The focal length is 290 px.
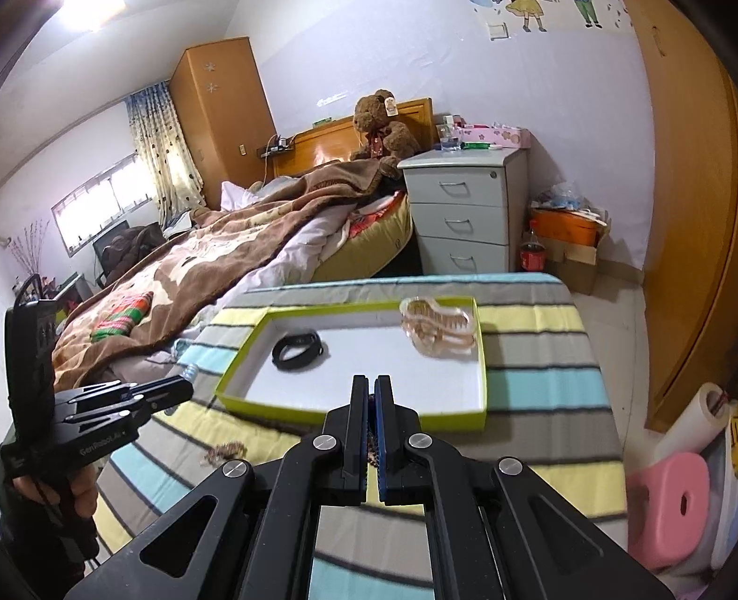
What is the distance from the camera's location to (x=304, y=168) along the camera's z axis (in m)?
1.932

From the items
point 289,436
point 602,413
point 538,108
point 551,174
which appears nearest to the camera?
point 602,413

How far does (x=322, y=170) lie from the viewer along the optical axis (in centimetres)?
118.0

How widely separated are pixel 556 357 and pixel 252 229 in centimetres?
128.3

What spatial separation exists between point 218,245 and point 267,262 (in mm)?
518

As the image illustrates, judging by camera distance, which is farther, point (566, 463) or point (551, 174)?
point (551, 174)

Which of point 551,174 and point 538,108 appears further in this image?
point 551,174

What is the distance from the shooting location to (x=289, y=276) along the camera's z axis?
765 millimetres

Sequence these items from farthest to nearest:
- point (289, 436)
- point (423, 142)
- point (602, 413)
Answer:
1. point (423, 142)
2. point (289, 436)
3. point (602, 413)

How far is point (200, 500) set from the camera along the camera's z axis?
4.9 centimetres

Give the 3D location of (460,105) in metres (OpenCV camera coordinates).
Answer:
(0.435, -0.934, 1.109)

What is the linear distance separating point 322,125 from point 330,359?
5.839ft

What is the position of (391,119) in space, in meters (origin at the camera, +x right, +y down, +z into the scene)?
(0.101, -0.802, 1.103)

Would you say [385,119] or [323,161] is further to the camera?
[323,161]

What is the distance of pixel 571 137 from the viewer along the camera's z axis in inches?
33.75

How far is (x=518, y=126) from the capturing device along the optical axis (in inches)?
39.14

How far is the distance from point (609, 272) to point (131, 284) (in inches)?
100.23

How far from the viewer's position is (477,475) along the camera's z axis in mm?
64

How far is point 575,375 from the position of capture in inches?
8.81

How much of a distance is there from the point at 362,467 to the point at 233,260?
97.6cm

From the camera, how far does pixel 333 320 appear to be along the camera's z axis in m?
0.372

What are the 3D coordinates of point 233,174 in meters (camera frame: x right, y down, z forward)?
(-1.046, -0.983, 1.921)

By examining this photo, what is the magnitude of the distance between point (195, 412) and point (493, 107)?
4.839ft
